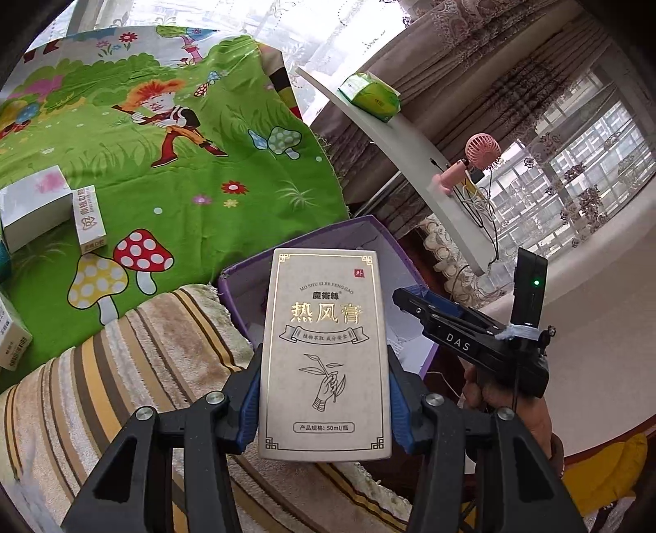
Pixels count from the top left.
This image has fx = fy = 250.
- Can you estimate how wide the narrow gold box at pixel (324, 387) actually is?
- 51 mm
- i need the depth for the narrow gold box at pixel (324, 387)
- 93 mm
